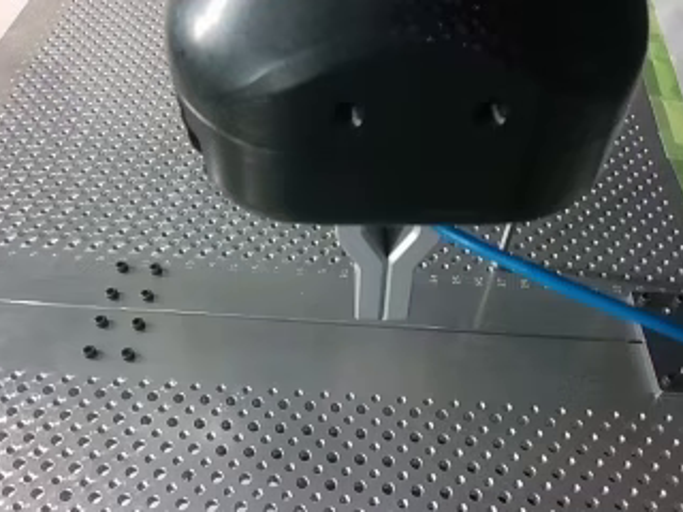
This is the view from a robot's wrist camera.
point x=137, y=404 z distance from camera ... 487 millimeters
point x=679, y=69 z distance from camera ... 814 millimeters
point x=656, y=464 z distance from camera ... 465 millimeters
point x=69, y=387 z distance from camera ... 494 millimeters
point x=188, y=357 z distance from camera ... 515 millimeters
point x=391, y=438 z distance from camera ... 474 millimeters
